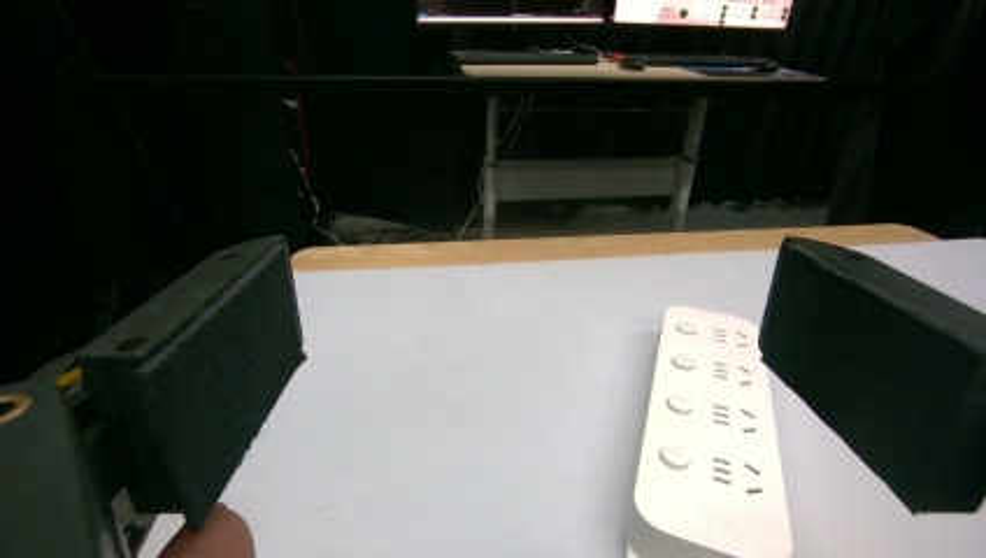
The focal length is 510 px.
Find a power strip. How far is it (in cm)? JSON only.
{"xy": [708, 433], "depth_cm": 27.4}
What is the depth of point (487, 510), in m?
0.262
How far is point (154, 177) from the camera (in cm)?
123.4
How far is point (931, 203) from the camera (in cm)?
122.3
